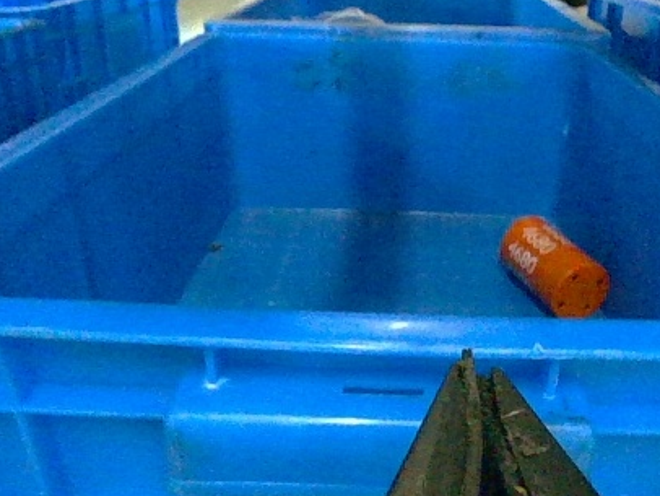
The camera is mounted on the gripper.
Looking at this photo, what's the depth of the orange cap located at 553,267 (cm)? That's 43.9 centimetres.
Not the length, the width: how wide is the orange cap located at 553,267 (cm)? Best guess: 4.6 centimetres.
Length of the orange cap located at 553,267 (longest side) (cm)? It's about 8.5 centimetres long.
